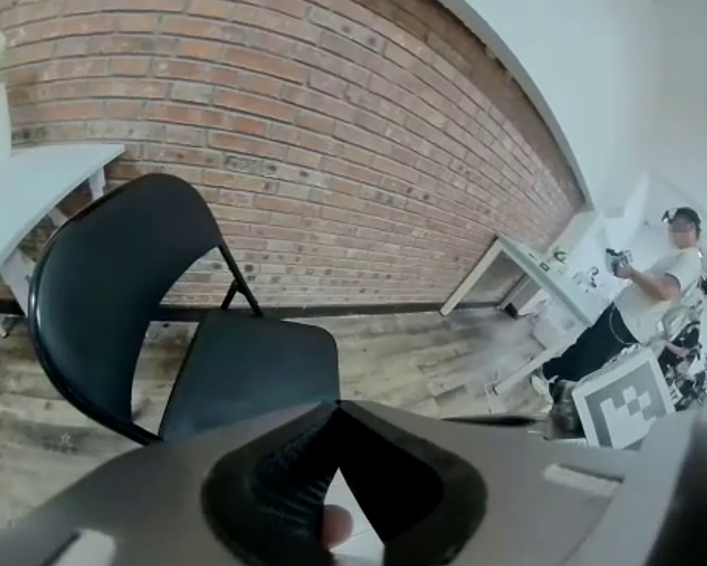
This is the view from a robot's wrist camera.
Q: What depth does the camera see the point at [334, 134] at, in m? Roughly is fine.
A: It's about 0.68 metres away.
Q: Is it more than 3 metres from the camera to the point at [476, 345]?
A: no
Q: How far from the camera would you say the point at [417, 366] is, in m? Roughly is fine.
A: Roughly 1.30 metres from the viewpoint.
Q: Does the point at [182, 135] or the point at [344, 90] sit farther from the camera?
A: Probably the point at [344, 90].
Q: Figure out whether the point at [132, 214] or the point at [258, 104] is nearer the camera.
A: The point at [132, 214] is closer.
